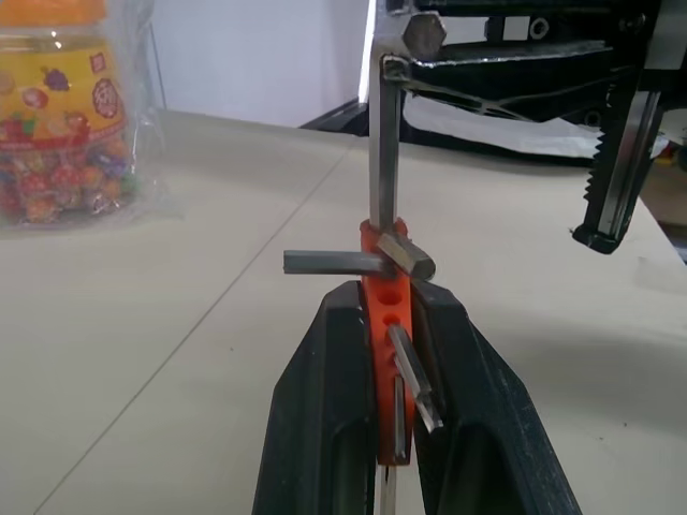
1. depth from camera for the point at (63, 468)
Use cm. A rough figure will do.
20 cm
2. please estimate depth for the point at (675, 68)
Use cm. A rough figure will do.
10 cm
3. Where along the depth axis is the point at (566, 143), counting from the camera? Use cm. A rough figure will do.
57 cm
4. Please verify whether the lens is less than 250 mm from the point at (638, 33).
yes
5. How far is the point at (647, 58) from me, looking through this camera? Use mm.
103 mm
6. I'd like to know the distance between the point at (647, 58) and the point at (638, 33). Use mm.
7 mm
